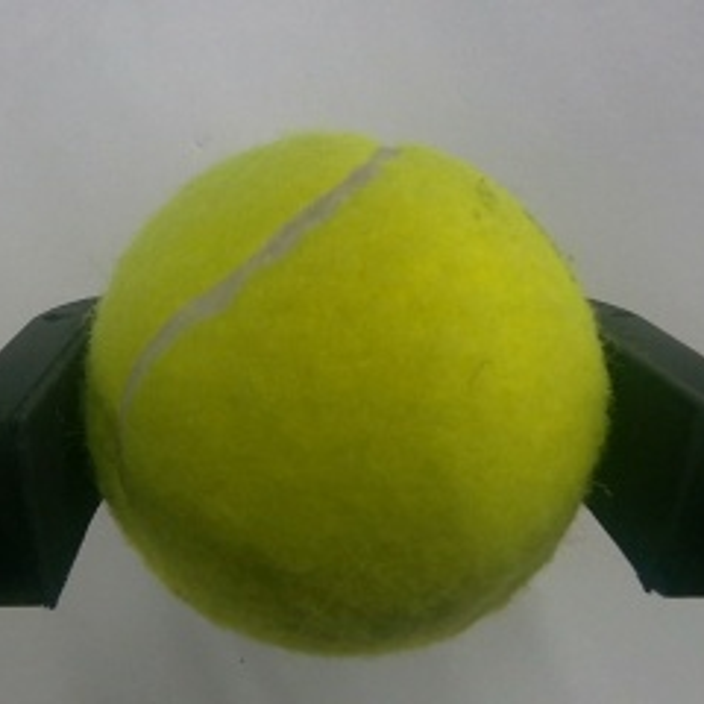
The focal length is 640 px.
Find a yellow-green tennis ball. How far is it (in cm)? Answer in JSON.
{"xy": [347, 385], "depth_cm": 6.7}
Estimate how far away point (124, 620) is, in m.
0.170
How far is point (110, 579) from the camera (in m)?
0.171
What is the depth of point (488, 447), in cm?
6.9
